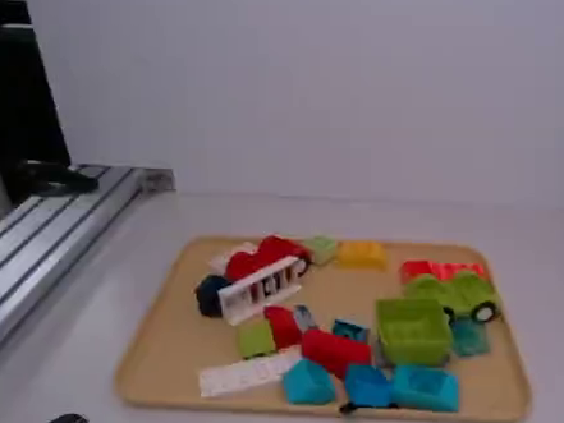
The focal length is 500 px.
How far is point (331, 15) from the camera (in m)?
0.62
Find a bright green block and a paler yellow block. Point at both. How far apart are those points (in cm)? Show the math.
Bright green block: at (257, 343), depth ≈ 48.1 cm
Paler yellow block: at (360, 253), depth ≈ 60.9 cm
Offset in the image plane ≈ 13.6 cm
Depth offset = 60.9 - 48.1 = 12.8 cm
Distance = sqrt(offset in the image plane^2 + depth offset^2) = sqrt(13.6^2 + 12.8^2) = 18.7 cm
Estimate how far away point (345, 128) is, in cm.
70.4
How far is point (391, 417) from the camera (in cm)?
42.9
